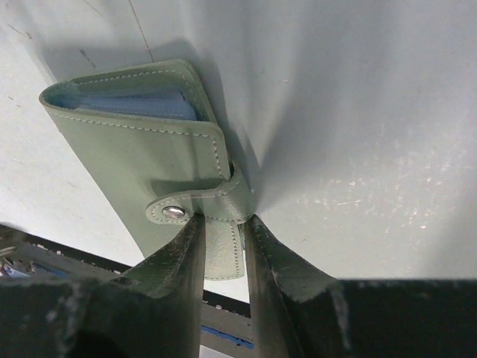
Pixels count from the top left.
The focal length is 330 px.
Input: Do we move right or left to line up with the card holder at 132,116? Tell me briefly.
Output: Pretty sure it's left.
